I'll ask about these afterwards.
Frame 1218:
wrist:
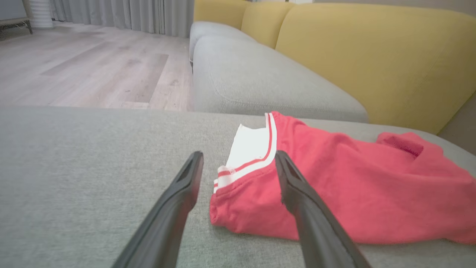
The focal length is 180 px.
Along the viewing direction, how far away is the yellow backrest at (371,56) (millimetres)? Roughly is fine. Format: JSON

{"estimate_mm": 660}

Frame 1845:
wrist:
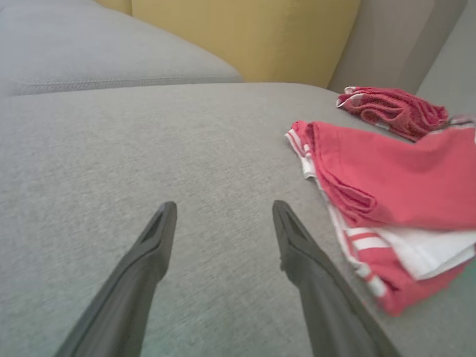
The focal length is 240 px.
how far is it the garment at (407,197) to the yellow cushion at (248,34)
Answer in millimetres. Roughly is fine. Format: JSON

{"estimate_mm": 663}

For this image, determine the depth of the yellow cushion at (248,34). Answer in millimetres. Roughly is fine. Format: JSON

{"estimate_mm": 700}

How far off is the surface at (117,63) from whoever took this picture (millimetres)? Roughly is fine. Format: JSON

{"estimate_mm": 493}

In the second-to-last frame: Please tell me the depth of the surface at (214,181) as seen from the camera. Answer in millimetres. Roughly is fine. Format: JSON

{"estimate_mm": 176}

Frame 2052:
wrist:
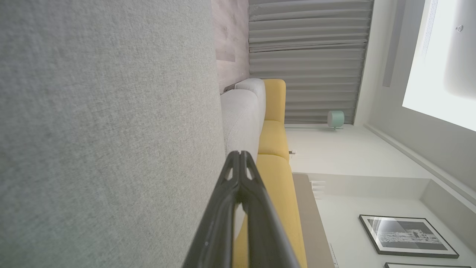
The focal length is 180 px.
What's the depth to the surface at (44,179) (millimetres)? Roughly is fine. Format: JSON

{"estimate_mm": 89}

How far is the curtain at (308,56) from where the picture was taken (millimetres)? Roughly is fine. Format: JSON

{"estimate_mm": 3102}

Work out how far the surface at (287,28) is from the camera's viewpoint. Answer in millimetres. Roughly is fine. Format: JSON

{"estimate_mm": 3004}

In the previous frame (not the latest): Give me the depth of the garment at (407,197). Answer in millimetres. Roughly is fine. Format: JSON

{"estimate_mm": 202}

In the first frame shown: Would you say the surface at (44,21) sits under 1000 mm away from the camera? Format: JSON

{"estimate": false}

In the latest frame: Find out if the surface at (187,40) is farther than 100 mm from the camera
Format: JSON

{"estimate": true}

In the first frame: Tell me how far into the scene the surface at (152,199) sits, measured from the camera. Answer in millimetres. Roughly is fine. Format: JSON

{"estimate_mm": 153}

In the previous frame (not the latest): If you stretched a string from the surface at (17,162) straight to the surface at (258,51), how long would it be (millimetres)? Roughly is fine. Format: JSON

{"estimate_mm": 663}

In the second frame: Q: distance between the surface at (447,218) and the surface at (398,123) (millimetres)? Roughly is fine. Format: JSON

{"estimate_mm": 206}

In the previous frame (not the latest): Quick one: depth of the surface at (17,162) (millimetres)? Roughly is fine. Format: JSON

{"estimate_mm": 158}

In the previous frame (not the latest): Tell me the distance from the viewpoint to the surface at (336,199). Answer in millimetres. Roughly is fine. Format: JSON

{"estimate_mm": 199}

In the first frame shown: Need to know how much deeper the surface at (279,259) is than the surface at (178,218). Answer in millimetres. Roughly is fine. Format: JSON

{"estimate_mm": 62}

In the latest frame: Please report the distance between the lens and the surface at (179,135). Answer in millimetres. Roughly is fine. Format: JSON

{"estimate_mm": 208}

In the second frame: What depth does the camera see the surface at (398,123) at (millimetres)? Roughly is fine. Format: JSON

{"estimate_mm": 348}

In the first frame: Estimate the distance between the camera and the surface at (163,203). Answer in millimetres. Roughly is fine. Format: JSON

{"estimate_mm": 71}

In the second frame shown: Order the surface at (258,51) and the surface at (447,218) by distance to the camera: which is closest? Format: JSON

{"estimate": "surface at (447,218)"}

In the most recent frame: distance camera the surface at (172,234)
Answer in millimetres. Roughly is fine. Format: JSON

{"estimate_mm": 197}

